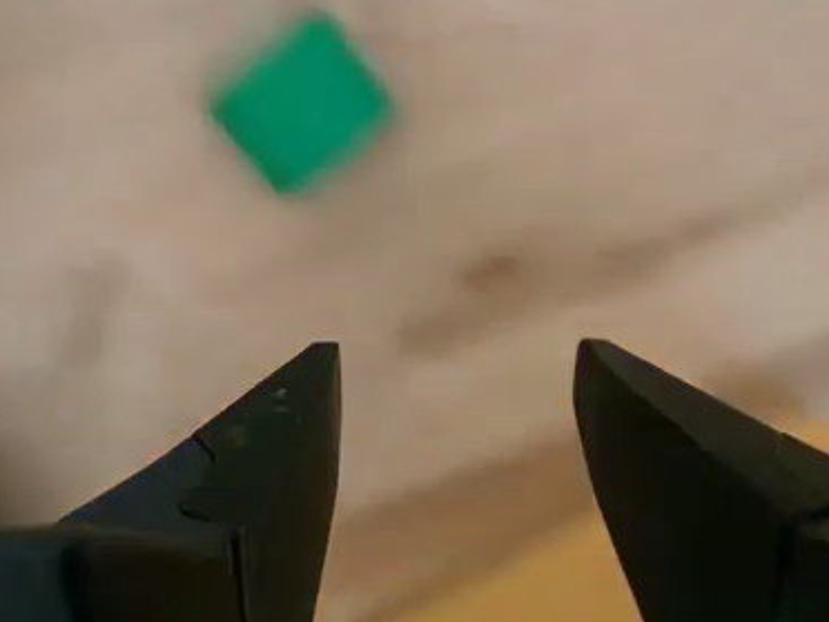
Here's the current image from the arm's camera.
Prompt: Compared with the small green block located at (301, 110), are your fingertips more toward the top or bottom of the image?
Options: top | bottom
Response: bottom

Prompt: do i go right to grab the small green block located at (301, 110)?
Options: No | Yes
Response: No

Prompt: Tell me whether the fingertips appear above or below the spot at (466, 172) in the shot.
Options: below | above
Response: below

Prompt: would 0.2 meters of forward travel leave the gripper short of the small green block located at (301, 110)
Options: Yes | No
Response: No

